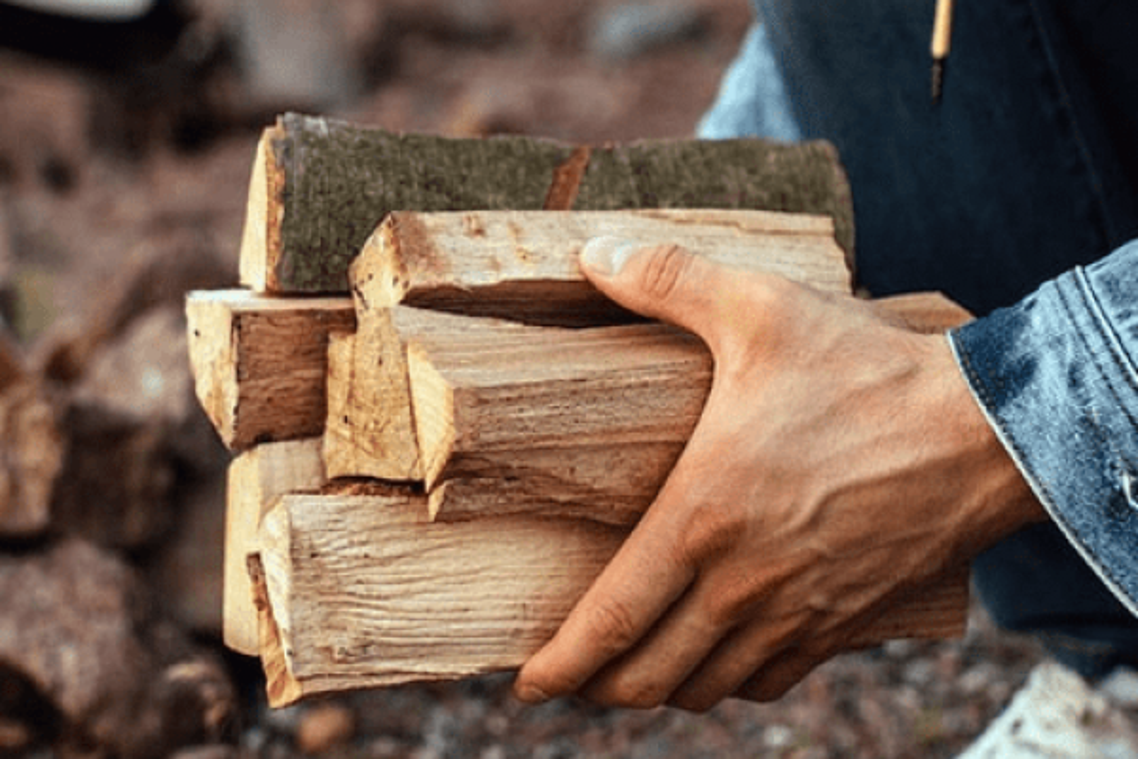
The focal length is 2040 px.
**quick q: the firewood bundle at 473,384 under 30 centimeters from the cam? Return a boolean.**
false

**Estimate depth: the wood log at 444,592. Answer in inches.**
26.3 inches

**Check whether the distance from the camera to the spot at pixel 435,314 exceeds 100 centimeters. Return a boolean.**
false

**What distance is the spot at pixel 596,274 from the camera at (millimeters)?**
679 millimeters

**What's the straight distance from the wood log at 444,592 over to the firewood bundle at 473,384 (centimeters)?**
7.9 centimeters

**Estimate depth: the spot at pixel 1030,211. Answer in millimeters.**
820 millimeters

